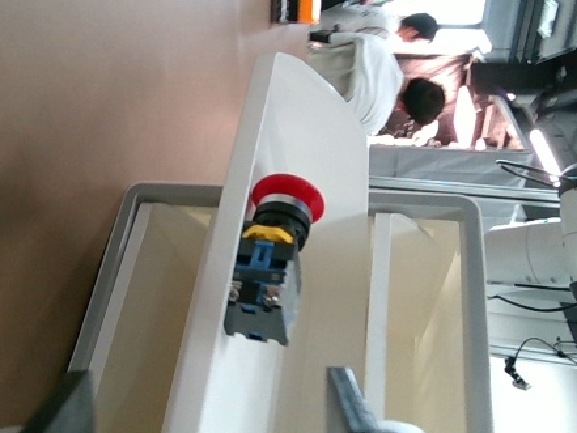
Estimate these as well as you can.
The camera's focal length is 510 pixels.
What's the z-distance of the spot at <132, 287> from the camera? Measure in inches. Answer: approx. 15.4 in
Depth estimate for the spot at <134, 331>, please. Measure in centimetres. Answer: approx. 38.3 cm
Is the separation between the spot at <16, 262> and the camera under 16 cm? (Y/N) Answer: N
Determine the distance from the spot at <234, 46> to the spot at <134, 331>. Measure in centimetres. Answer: approx. 48.3 cm
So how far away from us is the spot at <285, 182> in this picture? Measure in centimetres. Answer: approx. 27.6 cm
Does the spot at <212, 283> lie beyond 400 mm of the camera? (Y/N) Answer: N
